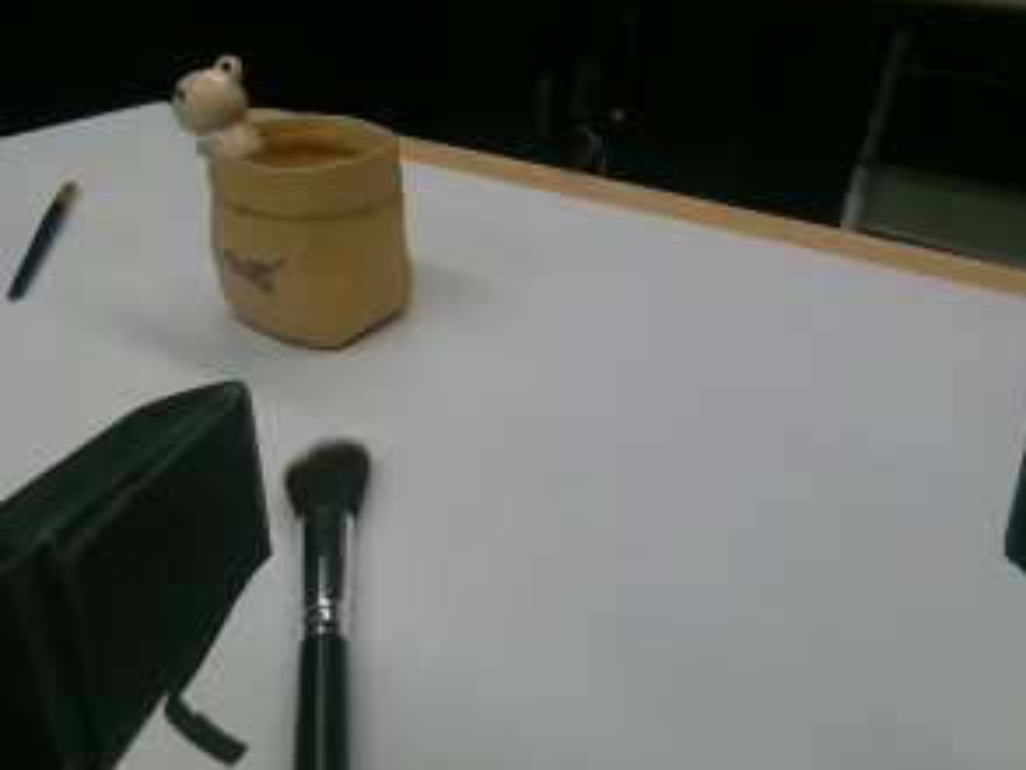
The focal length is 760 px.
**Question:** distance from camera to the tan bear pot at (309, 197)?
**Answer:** 28 cm.

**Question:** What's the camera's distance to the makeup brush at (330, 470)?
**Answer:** 23 cm.

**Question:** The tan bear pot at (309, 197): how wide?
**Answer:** 8 cm.

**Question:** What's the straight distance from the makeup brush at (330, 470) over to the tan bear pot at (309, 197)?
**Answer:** 11 cm.

